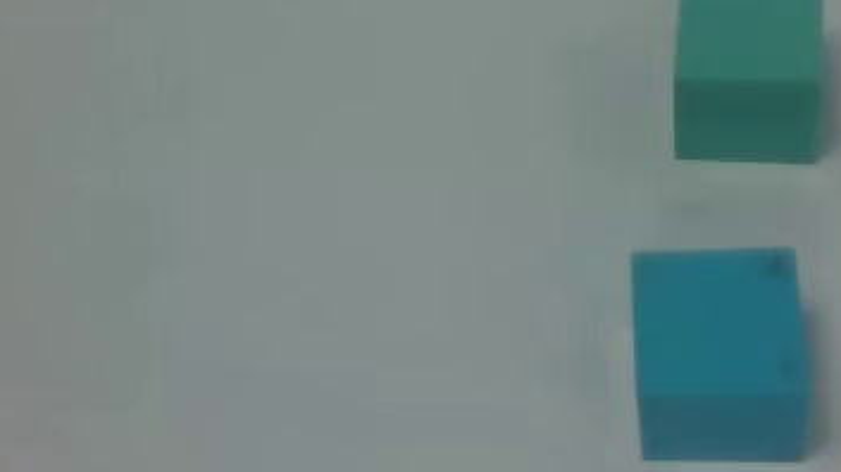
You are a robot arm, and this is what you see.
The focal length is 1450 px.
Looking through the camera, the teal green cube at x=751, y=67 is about 39.4 cm away.
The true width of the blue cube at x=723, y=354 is 4.1 cm.
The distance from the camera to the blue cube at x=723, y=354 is 35.0 cm.
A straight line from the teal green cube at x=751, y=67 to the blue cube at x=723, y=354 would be 8.5 cm long.
